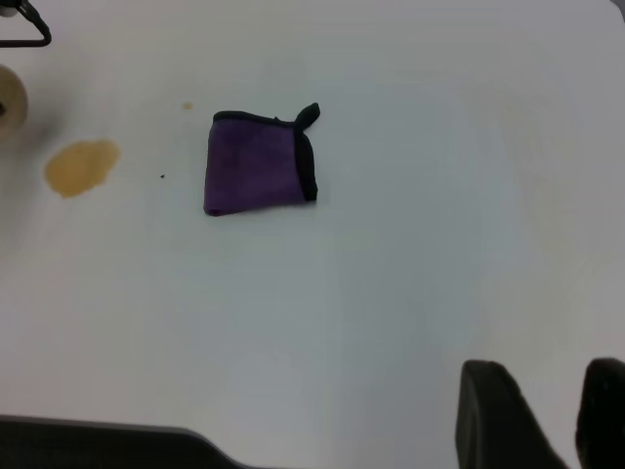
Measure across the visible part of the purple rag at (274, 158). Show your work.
Real size ≈ 10.3 cm
Opposite edges: (207, 164), (312, 155)
Size in pixels = √((312 − 207)² + (164 − 155)²) = 105 px
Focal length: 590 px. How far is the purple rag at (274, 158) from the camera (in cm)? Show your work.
Distance = focal length × real size / size in pixels = 590 × 10.3 / 105 = 57.9 cm
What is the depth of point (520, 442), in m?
0.090
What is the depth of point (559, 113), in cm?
62.8
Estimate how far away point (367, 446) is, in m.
0.452
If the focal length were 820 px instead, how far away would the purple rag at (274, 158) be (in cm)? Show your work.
Distance = focal length × real size / size in pixels = 820 × 10.3 / 105 = 80.4 cm
